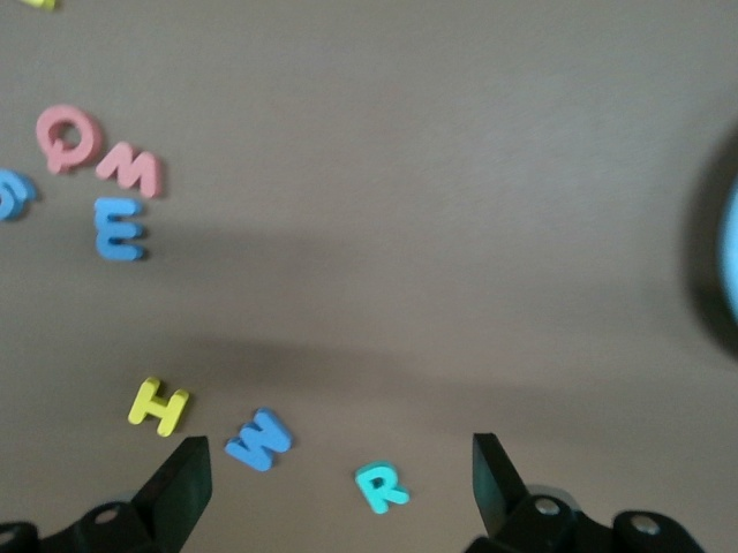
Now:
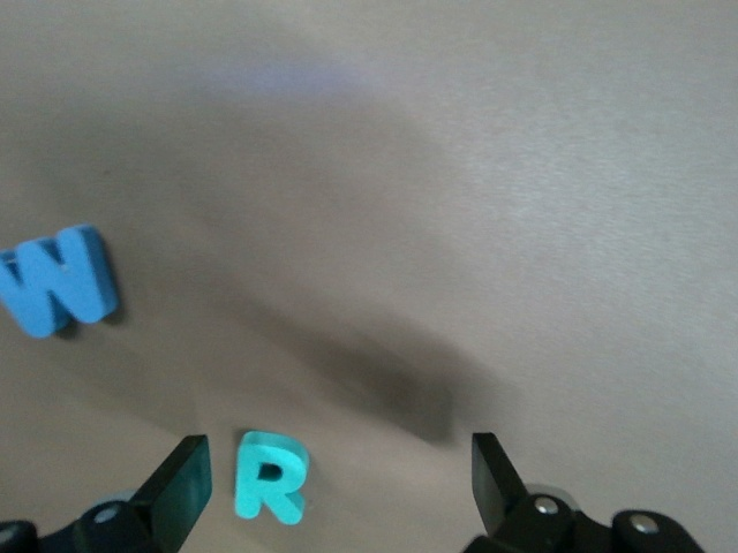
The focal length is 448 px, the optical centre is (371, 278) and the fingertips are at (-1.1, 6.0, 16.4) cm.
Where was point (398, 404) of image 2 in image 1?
[448, 416]
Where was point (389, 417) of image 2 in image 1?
[444, 429]
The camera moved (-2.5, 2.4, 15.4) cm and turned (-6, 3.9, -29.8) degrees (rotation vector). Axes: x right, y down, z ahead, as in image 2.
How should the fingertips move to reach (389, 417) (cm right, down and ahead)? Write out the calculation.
Same point in image 1: (444, 429)
Lens distortion: small
Corrected for the turn = (444, 429) rotated by (6, -3.9, 29.8) degrees = (343, 388)
Parallax in x = 343 − 389 = -46 px
Pixels from centre = 343 − 371 = -28 px
Depth = (focal length × move right − pixels from centre × move ahead) ÷ parallax = (448 × (-2.5) − (-28) × 15.4) ÷ (-46) = (-1120 − (-431.2)) ÷ (-46) = -688.8 ÷ (-46) = 15.0 cm
Right of the camera = (x − centre x) × depth ÷ focal length = (389 − 371) × 15.0 ÷ 448 = 0.6 cm
Down from the camera = (y − centre y) × depth ÷ focal length = (417 − 278) × 15.0 ÷ 448 = 4.7 cm
From the fingertips = (right, down, depth) − fingertips = (0.6, 4.7, 15.0) − (-1.1, 6.0, 16.4) = (1.7, -1.3, -1.4) cm
Between the fingers? maybe
